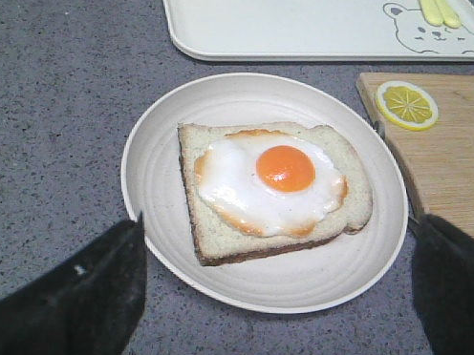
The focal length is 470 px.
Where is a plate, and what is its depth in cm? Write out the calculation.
Location: (316, 279)
Edge pixels: (122, 157), (406, 228)
Size in the image = sqrt((406 - 122)^2 + (228 - 157)^2) = 293 px
Real size ≈ 19.5 cm
Distance = focal length * real size / size in the image = 470 * 19.5 / 293 = 31.3 cm
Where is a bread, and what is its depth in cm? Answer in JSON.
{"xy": [221, 244], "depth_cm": 29.1}
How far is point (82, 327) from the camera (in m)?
0.08
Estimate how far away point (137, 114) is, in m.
0.37
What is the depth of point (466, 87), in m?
0.48
